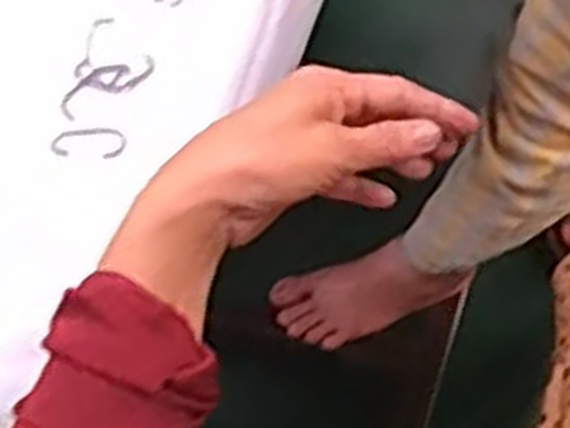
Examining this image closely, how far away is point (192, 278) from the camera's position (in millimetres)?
499

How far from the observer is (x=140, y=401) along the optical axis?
46.2 cm

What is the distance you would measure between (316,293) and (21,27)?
0.608 meters

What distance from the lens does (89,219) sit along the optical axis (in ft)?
1.940

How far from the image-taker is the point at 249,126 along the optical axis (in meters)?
0.496

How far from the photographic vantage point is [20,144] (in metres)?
0.611

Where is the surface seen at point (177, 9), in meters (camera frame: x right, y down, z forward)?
(-0.055, -0.108, 0.614)

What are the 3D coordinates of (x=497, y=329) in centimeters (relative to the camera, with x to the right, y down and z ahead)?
(23.6, 13.0, 123.3)

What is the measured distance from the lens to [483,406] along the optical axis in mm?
1227

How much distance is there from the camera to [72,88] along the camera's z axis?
61.2 cm

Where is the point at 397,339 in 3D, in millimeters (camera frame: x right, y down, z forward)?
(122, 136, 1217)

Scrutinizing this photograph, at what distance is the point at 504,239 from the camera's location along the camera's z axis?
1.012 m

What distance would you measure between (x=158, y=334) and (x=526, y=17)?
1.644ft

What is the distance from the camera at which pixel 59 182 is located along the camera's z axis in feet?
1.971
